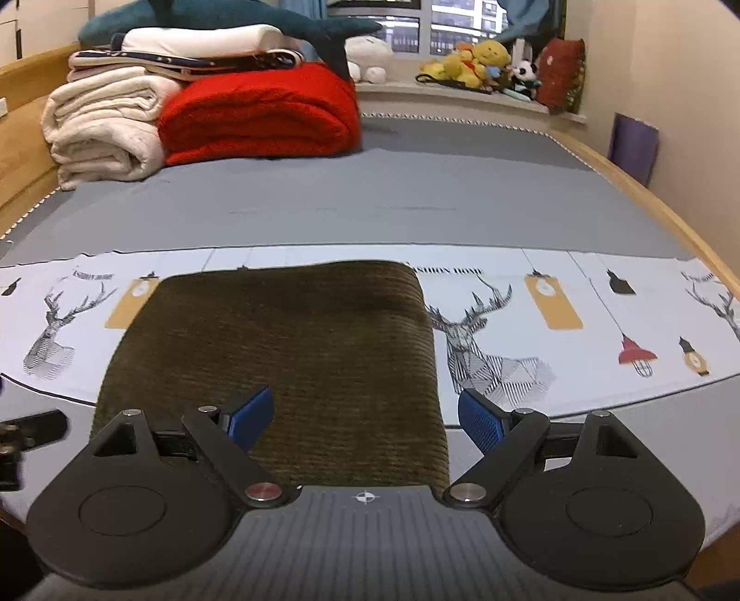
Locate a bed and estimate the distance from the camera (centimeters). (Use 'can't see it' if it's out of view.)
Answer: column 370, row 208, 63.9cm
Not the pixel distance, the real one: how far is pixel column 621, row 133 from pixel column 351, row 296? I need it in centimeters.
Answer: 138.3cm
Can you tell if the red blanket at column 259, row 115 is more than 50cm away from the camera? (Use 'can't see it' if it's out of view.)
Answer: yes
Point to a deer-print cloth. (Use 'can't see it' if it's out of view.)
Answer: column 577, row 323
